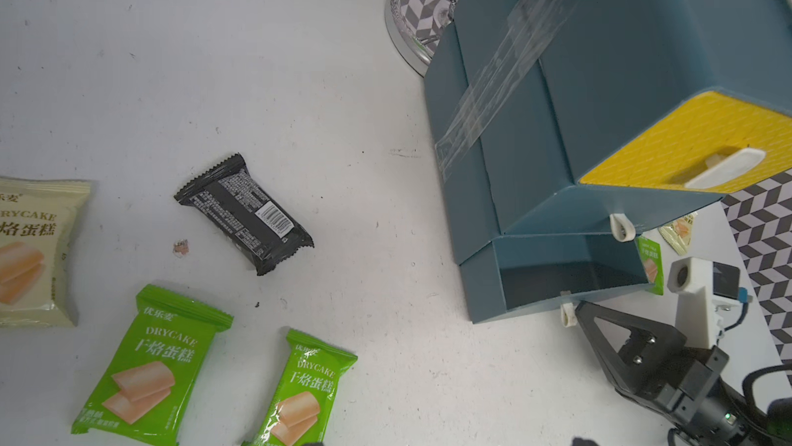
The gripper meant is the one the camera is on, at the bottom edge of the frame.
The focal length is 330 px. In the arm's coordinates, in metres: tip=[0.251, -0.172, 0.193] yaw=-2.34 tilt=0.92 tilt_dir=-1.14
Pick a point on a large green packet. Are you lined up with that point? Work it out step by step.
Large green packet: at (151, 369)
Where the gripper would land if lowered vertically: (317, 406)
Offset right in the image: about -0.103 m
Offset up in the image: about 0.021 m
Image right, in the arm's axes = (cos(yaw), sin(yaw)) = (cos(-2.34), sin(-2.34)) = (-0.696, -0.718)
Image up, in the arm's axes = (-sin(yaw), cos(yaw)) = (0.718, -0.696)
Move = offset right * image right + offset up * image up = -0.103 * (-0.696, -0.718) + 0.021 * (0.718, -0.696) = (0.087, 0.059) m
Goal = tip + move = (0.251, -0.172) + (0.087, 0.059) = (0.338, -0.113) m
Length of the move = sqrt(0.087^2 + 0.059^2) = 0.105 m
Lined up (within 0.02 m)? 0.105 >= 0.02, so no
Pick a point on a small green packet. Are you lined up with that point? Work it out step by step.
Small green packet: at (298, 394)
Where the gripper would land if lowered vertically: (317, 406)
Offset right in the image: about -0.014 m
Offset up in the image: about 0.007 m
Image right, in the arm's axes = (cos(yaw), sin(yaw)) = (cos(-2.34), sin(-2.34)) = (-0.696, -0.718)
Image up, in the arm's axes = (-sin(yaw), cos(yaw)) = (0.718, -0.696)
Move = offset right * image right + offset up * image up = -0.014 * (-0.696, -0.718) + 0.007 * (0.718, -0.696) = (0.015, 0.005) m
Goal = tip + move = (0.251, -0.172) + (0.015, 0.005) = (0.266, -0.167) m
Length of the move = sqrt(0.015^2 + 0.005^2) = 0.016 m
Lined up (within 0.02 m)? 0.016 < 0.02, so yes
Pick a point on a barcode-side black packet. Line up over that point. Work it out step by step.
Barcode-side black packet: at (244, 214)
Where the gripper would land if lowered vertically: (317, 406)
Offset right in the image: about -0.068 m
Offset up in the image: about 0.126 m
Image right, in the arm's axes = (cos(yaw), sin(yaw)) = (cos(-2.34), sin(-2.34)) = (-0.696, -0.718)
Image up, in the arm's axes = (-sin(yaw), cos(yaw)) = (0.718, -0.696)
Move = offset right * image right + offset up * image up = -0.068 * (-0.696, -0.718) + 0.126 * (0.718, -0.696) = (0.138, -0.039) m
Goal = tip + move = (0.251, -0.172) + (0.138, -0.039) = (0.389, -0.211) m
Length of the move = sqrt(0.138^2 + (-0.039)^2) = 0.143 m
Lined up already (within 0.02 m)? 0.143 >= 0.02, so no
